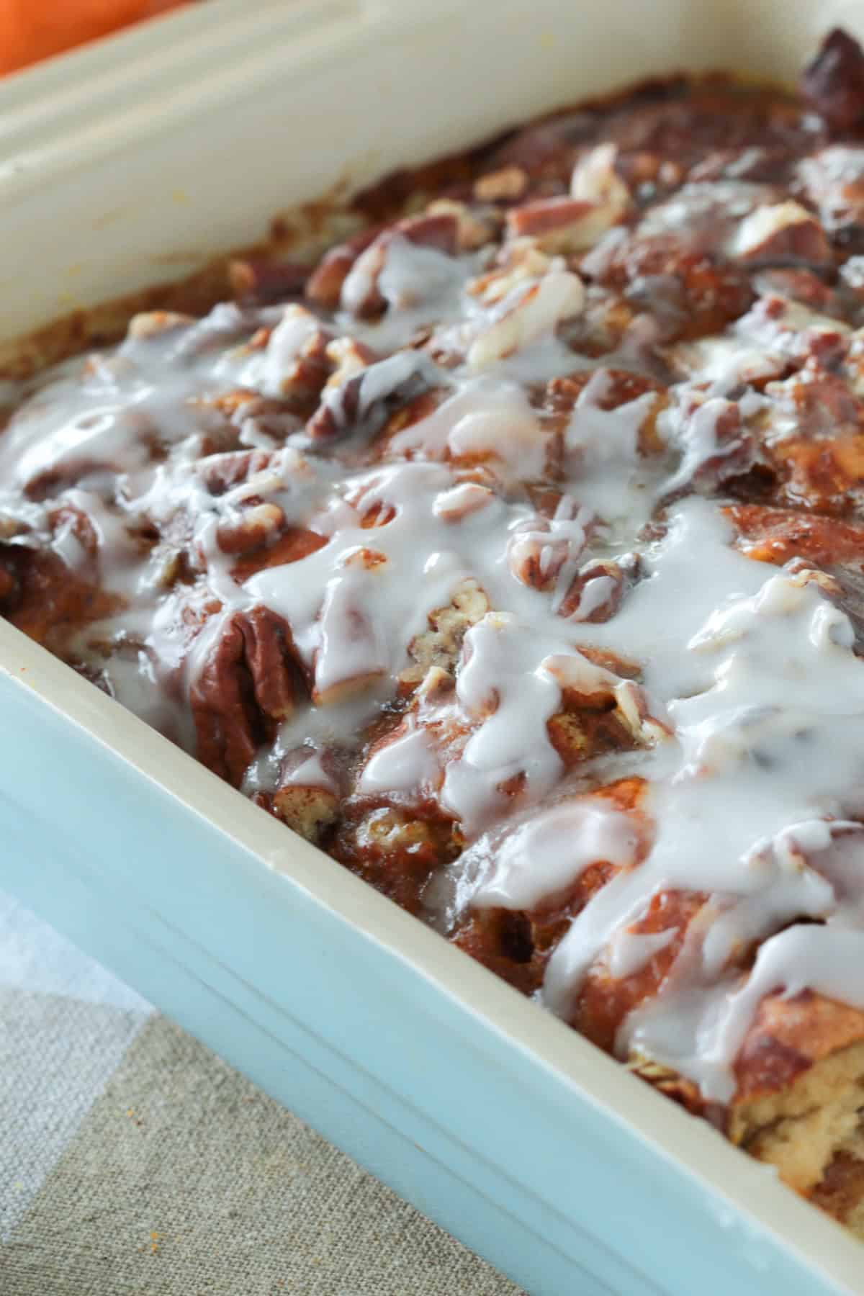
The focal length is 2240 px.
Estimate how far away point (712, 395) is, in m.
0.346
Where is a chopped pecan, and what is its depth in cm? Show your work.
Position in the image: (243, 690)
Edges: (219, 774), (268, 608)
Apparent size = sqrt((268 - 219)^2 + (774 - 608)^2) = 173 px
True size: about 2.4 cm
Distance from the camera = focal length * true size / apparent size = 2240 * 2.4 / 173 = 31.1 cm
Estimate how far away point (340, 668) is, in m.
0.307
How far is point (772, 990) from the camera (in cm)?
25.9
